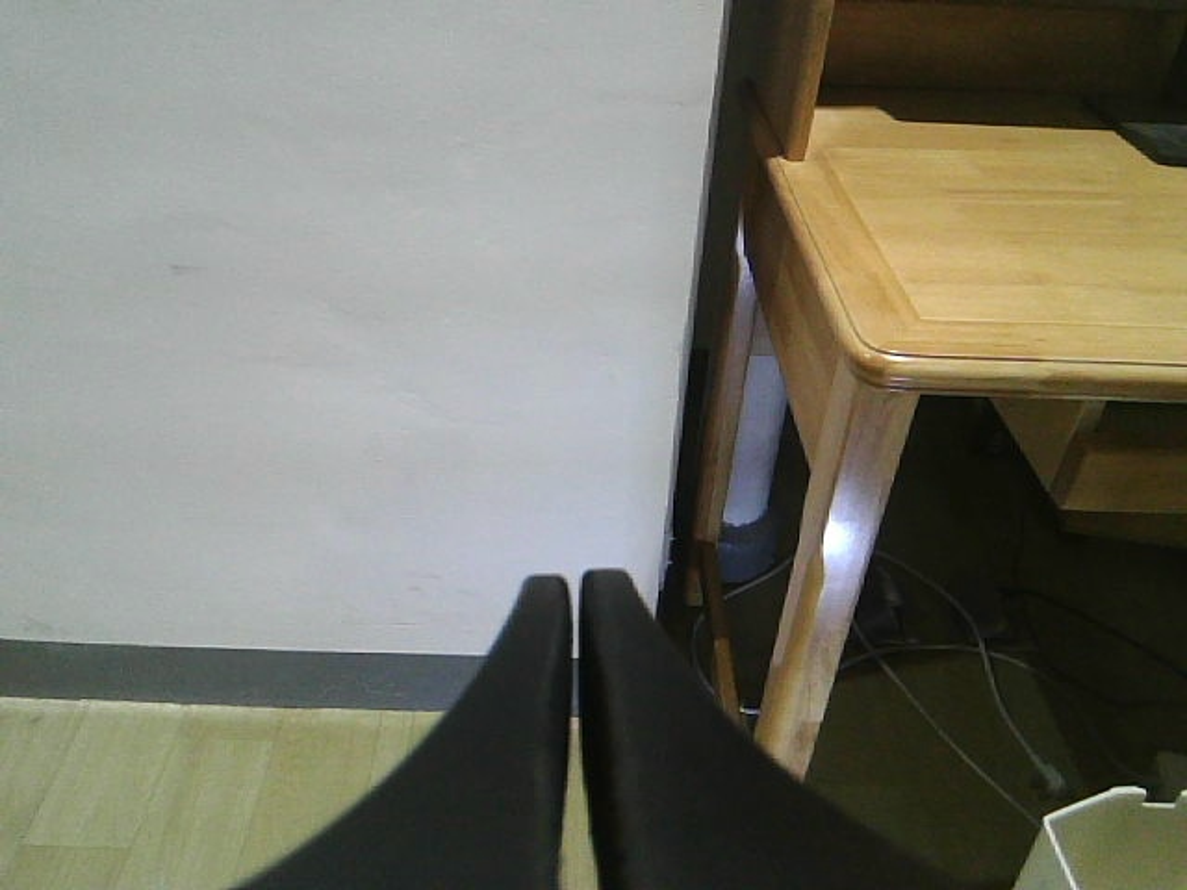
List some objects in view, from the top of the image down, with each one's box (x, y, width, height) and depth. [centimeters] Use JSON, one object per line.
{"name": "wooden desk", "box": [744, 91, 443, 684], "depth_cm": 63.6}
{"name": "grey cable", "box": [875, 551, 191, 243], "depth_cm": 112.8}

